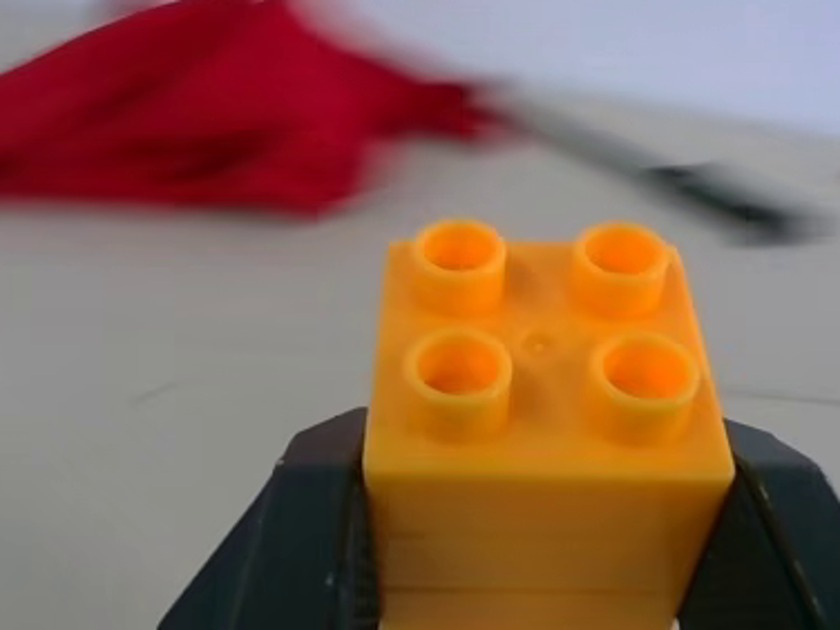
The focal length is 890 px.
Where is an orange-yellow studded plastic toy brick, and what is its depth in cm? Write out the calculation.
Location: (546, 445)
Opposite edges: (365, 447), (729, 447)
Size in the image = 729 - 365 = 364 px
Real size ≈ 3.1 cm
Distance = focal length * real size / size in the image = 890 * 3.1 / 364 = 7.6 cm
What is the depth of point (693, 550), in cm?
8.1
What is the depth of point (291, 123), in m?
0.344
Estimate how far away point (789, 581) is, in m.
0.064
